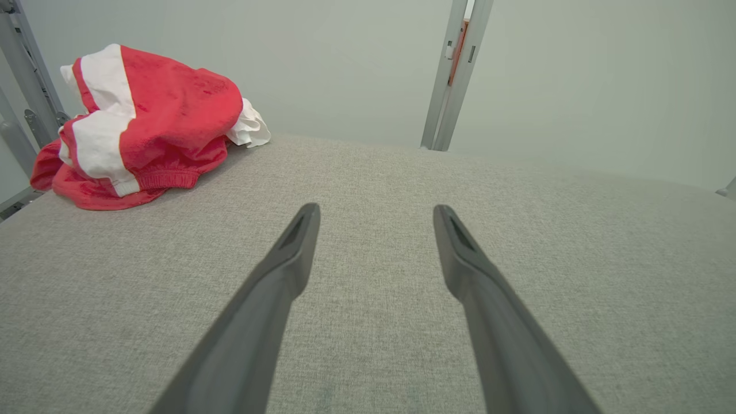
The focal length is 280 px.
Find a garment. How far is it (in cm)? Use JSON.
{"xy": [136, 148], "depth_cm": 23.8}
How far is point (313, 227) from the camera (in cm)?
9.6
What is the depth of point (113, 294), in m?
0.192
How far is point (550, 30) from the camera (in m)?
0.602
